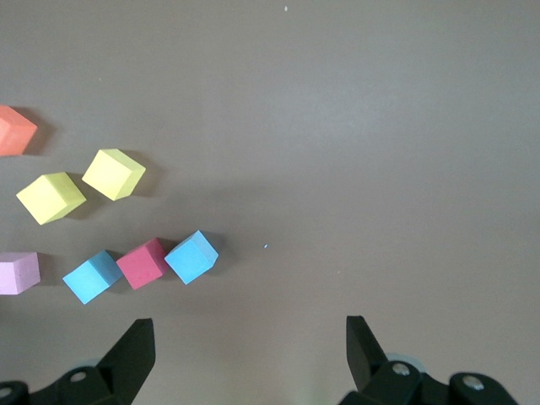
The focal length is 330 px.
Prompt: If you push the pink block @ <143, 265> toward the centre of the photo, on which side of it are you, right or left?
[A] left [B] right
Response: A

Prompt: Which way should the gripper move sideways to back away from the pink block @ <143, 265>, left or right, from the camera's view?
[A] right [B] left
Response: A

